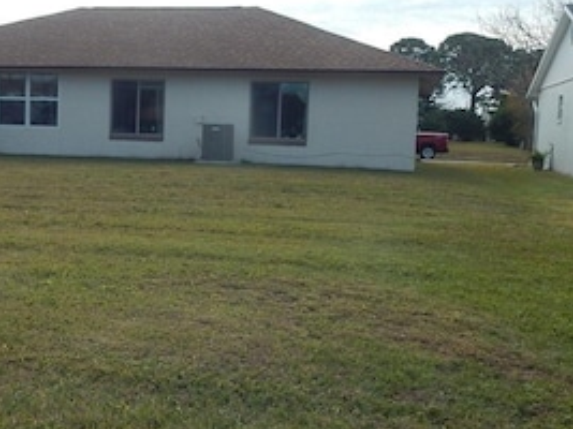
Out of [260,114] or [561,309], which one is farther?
[260,114]

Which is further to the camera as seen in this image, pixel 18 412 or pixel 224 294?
pixel 224 294

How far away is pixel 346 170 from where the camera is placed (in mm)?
18569

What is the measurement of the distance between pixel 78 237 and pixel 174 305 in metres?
2.78

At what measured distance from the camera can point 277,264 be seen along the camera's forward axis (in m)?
6.93

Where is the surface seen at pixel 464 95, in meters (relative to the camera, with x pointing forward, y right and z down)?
(55.01, 11.62, -7.94)

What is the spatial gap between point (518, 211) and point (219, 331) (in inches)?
325

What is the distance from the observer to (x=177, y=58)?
64.3 feet

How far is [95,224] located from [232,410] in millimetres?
5329

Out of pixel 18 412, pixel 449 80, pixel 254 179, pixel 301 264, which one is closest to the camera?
pixel 18 412

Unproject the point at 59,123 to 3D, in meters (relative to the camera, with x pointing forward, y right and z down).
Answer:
(20.11, -5.96, -2.39)

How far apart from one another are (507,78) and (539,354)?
4874 centimetres

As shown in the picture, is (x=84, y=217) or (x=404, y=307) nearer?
(x=404, y=307)

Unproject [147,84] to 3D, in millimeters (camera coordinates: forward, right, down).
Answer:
(19968, -3584, -3330)

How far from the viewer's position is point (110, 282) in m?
5.95

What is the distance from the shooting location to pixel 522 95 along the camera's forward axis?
36.4 meters

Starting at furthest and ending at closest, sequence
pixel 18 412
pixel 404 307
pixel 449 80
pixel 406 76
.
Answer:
1. pixel 449 80
2. pixel 406 76
3. pixel 404 307
4. pixel 18 412

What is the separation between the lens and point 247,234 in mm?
8469

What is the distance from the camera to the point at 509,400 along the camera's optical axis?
4214mm

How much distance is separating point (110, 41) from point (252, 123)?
4.79m

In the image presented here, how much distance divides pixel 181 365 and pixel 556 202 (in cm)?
1099

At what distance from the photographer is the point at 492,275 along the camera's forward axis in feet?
23.2

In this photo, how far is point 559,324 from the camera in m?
5.62
